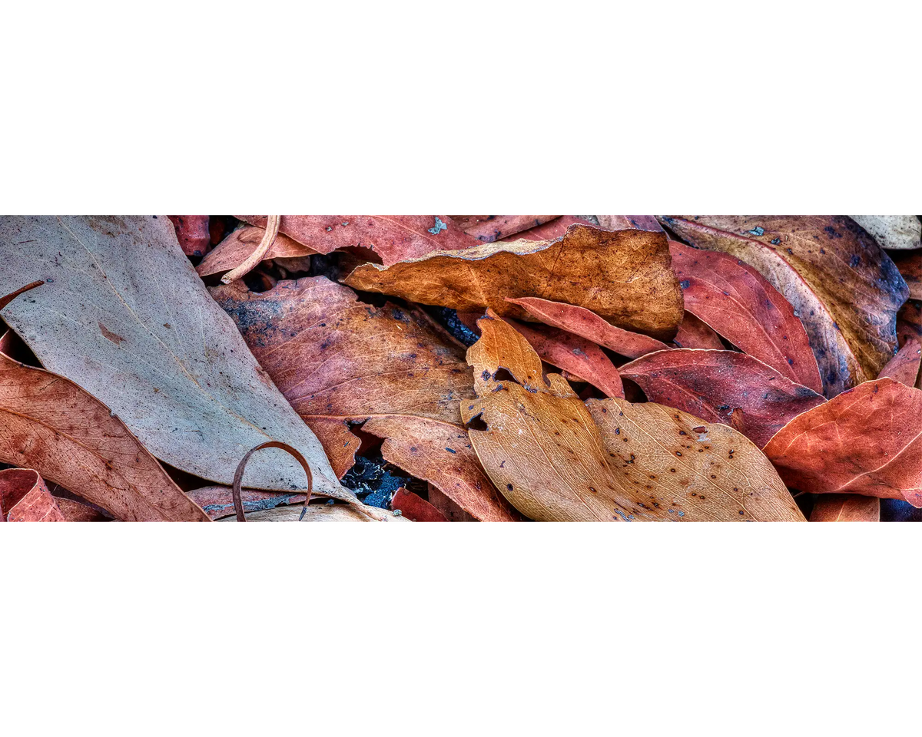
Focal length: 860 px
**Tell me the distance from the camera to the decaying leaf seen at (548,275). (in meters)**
0.180 metres

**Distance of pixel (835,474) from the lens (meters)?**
0.168 metres

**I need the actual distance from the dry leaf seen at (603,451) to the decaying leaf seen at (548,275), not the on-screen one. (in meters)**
0.039 metres

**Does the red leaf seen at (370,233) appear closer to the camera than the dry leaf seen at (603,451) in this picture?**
No

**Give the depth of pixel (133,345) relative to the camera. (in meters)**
0.170 metres

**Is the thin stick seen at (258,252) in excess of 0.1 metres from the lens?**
Yes

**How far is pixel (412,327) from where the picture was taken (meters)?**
0.192 metres

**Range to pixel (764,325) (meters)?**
0.189 metres

